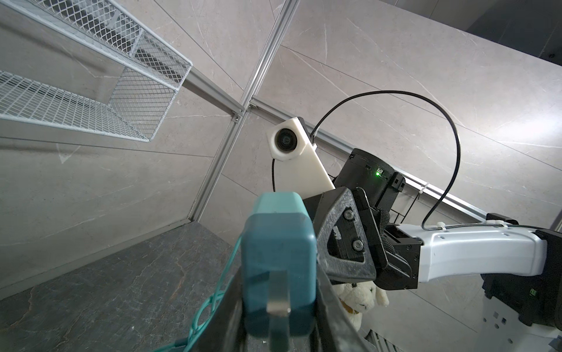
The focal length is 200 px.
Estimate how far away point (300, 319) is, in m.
0.072
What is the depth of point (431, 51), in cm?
63.5
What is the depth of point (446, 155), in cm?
62.3
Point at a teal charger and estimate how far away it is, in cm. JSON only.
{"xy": [278, 233], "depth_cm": 6.9}
